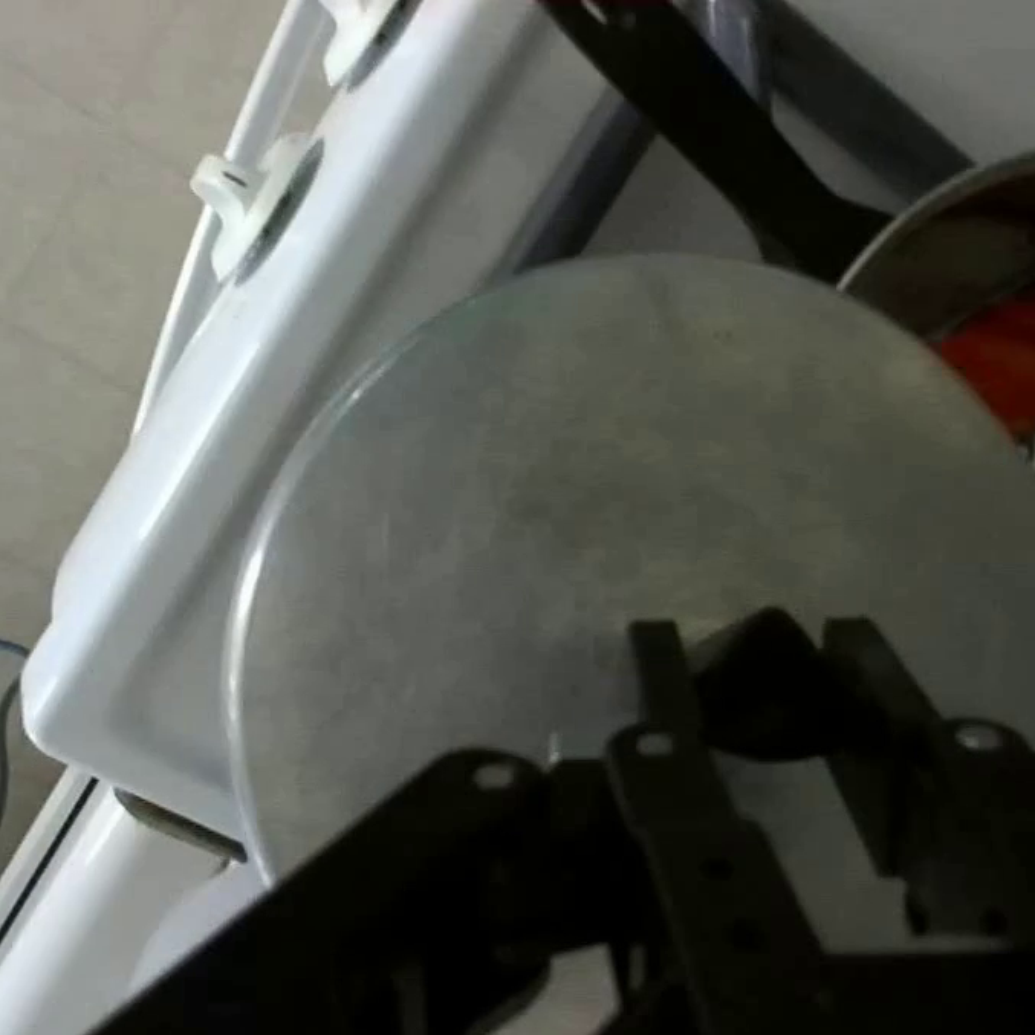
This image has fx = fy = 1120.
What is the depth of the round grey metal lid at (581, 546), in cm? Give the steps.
True size ≈ 13.6 cm
Endpoints: (235, 594), (1033, 485)
Size in pixels = √((1033 - 235)² + (594 - 485)²) = 805 px
Distance = focal length × true size / size in pixels = 1120 × 13.6 / 805 = 18.9 cm
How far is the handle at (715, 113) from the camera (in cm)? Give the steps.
True size ≈ 2.0 cm
Endpoints: (679, 150), (740, 88)
Size in pixels = √((740 - 679)² + (150 - 88)²) = 87 px
Distance = focal length × true size / size in pixels = 1120 × 2.0 / 87 = 25.7 cm
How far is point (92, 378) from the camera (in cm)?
119.6
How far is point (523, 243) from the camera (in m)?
0.331
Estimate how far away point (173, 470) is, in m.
0.336
